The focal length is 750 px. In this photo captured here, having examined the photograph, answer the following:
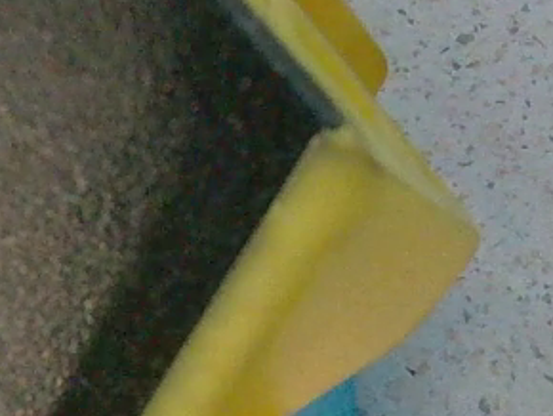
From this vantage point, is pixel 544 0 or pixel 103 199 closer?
pixel 103 199

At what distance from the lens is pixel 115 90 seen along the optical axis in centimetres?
3.9

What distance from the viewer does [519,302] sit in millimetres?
197

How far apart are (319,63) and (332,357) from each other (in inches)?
1.01

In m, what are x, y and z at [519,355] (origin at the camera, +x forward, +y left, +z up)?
(0.192, -0.062, -0.038)

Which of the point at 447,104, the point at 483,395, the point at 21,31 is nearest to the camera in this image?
the point at 21,31

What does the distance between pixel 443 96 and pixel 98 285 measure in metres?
0.193

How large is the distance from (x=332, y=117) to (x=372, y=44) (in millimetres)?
78

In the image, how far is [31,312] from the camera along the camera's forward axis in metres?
0.045

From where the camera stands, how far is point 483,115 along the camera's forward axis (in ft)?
0.722

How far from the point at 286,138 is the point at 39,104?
0.013m

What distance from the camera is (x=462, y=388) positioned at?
0.191 m

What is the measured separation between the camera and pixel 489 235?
0.205 metres

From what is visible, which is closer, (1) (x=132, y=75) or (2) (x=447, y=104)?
(1) (x=132, y=75)

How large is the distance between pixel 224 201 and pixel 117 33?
0.037 feet

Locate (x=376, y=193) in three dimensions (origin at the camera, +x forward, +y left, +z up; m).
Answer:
(0.048, -0.006, 0.001)

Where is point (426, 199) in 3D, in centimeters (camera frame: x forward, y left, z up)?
(5.5, -1.1, 0.1)

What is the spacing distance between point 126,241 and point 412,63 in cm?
20.0

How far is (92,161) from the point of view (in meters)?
0.041

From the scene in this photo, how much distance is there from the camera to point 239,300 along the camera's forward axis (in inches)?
1.86

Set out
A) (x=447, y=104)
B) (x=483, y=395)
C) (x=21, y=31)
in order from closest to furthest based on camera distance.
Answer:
(x=21, y=31) < (x=483, y=395) < (x=447, y=104)

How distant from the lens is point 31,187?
0.135 feet

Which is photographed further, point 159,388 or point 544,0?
point 544,0
